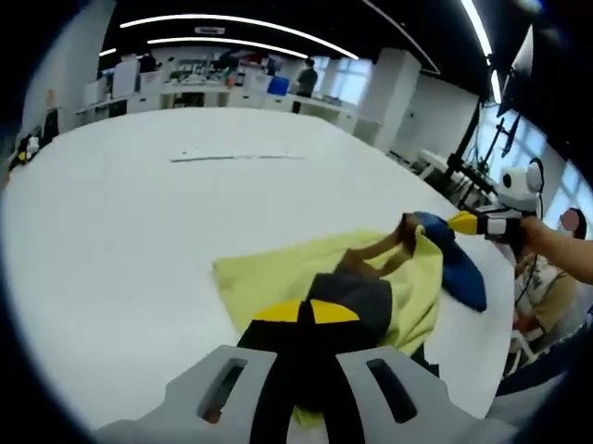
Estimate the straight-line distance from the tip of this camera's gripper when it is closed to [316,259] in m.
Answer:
0.076

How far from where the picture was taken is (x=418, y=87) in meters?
3.202

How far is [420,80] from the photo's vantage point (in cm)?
310.1

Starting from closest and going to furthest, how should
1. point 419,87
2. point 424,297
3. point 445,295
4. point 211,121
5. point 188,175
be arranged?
point 424,297
point 445,295
point 188,175
point 211,121
point 419,87

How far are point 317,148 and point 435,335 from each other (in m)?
0.495

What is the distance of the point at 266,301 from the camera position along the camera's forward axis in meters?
0.144

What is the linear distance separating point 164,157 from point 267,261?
11.70 inches

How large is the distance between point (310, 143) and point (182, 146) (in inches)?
13.46

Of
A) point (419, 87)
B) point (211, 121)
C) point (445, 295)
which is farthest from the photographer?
point (419, 87)

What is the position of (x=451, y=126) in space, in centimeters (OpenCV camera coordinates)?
(301.3, -189.3, 285.9)

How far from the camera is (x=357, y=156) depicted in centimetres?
56.5

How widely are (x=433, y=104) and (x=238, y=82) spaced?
4.822 meters

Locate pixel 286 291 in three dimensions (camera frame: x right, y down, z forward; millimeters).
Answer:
(-15, 62, 156)

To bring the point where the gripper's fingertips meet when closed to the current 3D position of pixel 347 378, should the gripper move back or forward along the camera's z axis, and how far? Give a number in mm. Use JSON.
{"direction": "back", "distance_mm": 78}

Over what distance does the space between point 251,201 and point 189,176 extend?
117mm

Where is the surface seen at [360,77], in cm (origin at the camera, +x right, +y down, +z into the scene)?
(136.2, -344.3, 374.1)

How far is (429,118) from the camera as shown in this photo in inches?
127.40

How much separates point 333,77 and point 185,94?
3.785 meters

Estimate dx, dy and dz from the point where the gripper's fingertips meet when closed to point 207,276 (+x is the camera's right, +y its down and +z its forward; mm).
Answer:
(-83, 0, 28)

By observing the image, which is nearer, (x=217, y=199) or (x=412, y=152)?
(x=217, y=199)

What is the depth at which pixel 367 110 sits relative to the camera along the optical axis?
140.34 inches

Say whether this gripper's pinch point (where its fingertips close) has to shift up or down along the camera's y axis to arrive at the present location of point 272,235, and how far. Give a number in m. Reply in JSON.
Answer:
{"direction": "up", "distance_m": 0.032}

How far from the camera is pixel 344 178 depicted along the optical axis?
394 millimetres

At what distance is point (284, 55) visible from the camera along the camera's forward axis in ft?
13.413

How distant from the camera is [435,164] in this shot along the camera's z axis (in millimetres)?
1615

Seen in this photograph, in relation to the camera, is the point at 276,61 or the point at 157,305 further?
the point at 276,61

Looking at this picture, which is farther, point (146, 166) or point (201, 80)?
point (201, 80)
